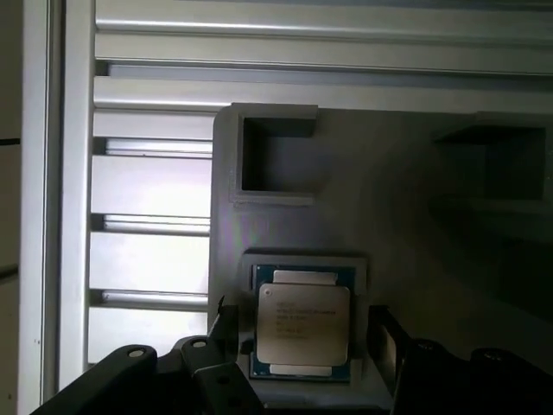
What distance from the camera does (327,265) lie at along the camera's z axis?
157 millimetres

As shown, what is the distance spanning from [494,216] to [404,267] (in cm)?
5.1

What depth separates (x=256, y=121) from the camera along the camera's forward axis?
137 millimetres

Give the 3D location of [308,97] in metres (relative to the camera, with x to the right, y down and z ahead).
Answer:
(0.016, -0.057, 0.171)

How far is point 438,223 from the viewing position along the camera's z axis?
16.7 cm

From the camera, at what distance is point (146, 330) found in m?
0.179

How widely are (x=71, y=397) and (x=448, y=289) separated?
161 mm

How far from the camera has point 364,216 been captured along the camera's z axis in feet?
0.550

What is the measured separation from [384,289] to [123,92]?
0.542 ft

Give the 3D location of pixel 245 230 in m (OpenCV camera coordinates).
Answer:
(-0.015, 0.009, 0.168)

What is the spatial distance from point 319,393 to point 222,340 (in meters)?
0.074

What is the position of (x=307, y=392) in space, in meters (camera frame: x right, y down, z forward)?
(0.014, 0.085, 0.160)

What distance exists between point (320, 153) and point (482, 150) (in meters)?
0.079

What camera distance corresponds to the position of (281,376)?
161 millimetres

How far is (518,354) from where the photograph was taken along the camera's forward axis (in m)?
0.170

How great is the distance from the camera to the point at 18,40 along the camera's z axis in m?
0.179

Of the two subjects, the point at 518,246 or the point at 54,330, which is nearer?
the point at 518,246

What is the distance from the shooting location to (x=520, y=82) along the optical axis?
0.171 meters

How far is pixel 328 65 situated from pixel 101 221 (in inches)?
5.61
